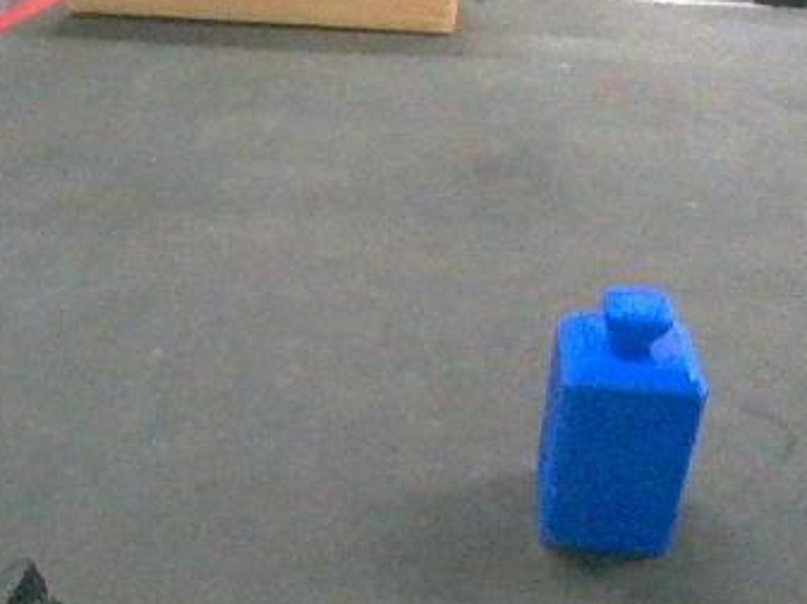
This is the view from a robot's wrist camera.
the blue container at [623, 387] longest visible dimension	0.094 meters
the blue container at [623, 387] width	0.049 meters
